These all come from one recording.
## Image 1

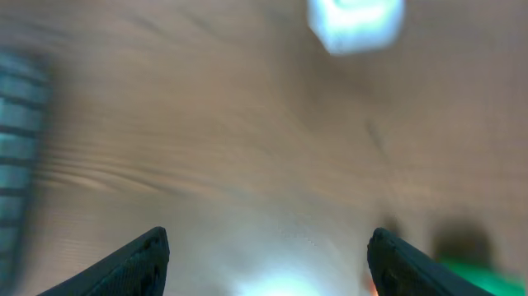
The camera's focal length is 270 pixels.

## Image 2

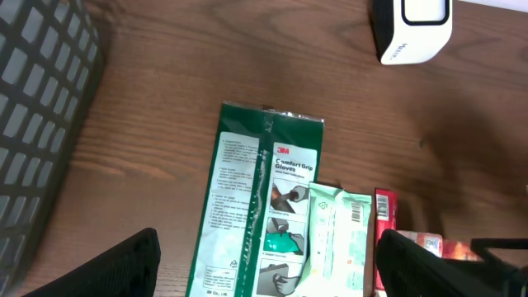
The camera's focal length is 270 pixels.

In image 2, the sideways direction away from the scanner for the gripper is left.
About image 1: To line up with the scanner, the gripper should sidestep right.
